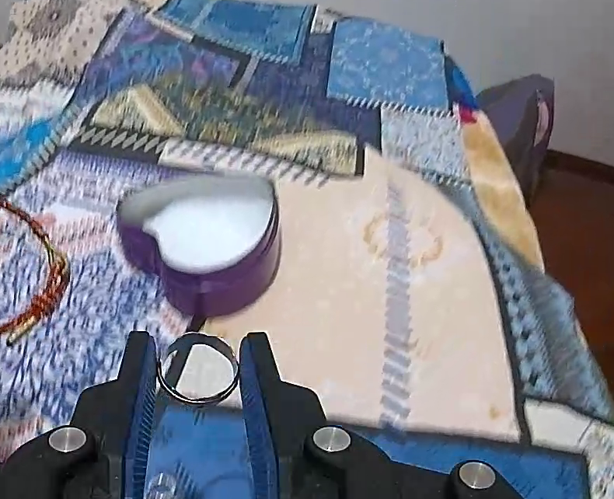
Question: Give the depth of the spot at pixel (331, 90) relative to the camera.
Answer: That's 69.9 centimeters.

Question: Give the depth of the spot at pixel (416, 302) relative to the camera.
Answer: That's 26.7 centimeters.

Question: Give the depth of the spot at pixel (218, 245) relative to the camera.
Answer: That's 26.9 centimeters.

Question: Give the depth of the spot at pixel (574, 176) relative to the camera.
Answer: That's 173.2 centimeters.

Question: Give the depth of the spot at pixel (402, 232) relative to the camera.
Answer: That's 32.1 centimeters.

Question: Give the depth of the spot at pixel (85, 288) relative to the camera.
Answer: That's 25.9 centimeters.

